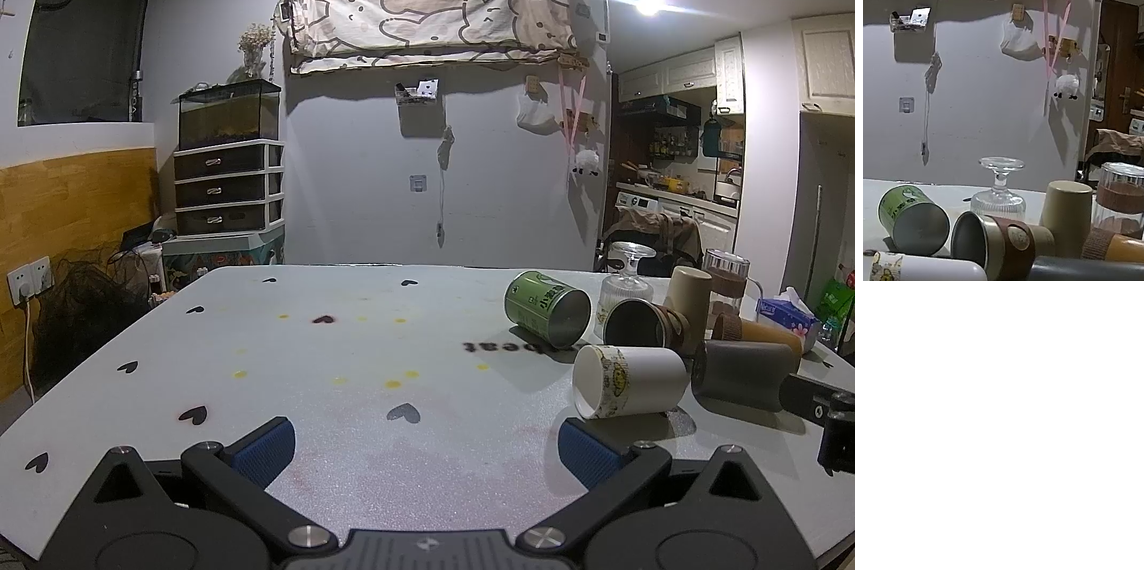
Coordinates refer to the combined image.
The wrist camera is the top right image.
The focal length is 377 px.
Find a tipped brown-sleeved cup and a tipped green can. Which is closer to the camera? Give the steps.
Tipped brown-sleeved cup: at (1004, 250), depth ≈ 37.5 cm
Tipped green can: at (913, 219), depth ≈ 43.3 cm
Comparison: 37.5 < 43.3
Closer: tipped brown-sleeved cup
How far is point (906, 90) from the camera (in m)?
1.278
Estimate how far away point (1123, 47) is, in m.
3.269
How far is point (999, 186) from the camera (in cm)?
47.0
